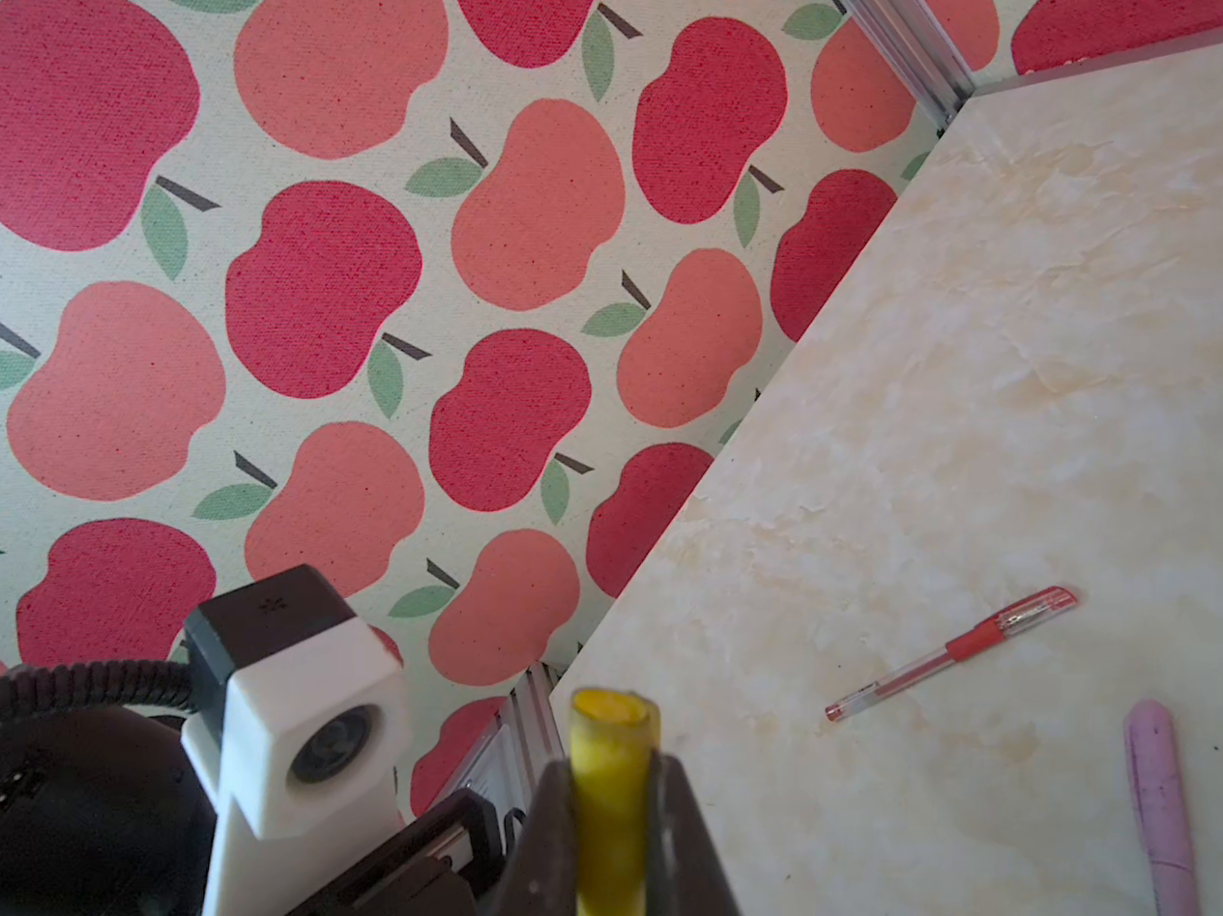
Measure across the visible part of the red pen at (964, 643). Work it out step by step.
Actual size ≈ 14.9 cm
Edge pixels: (825, 711), (1070, 592)
Size in pixels = sqrt((1070 - 825)^2 + (711 - 592)^2) = 272 px
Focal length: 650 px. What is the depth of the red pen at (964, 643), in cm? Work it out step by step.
Depth = focal length * actual size / size in pixels = 650 * 14.9 / 272 = 35.6 cm
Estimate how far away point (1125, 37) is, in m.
0.523
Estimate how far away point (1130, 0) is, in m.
0.500
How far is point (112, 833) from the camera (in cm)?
18.8
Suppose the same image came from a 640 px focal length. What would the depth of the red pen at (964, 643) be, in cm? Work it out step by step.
Depth = focal length * actual size / size in pixels = 640 * 14.9 / 272 = 35.1 cm
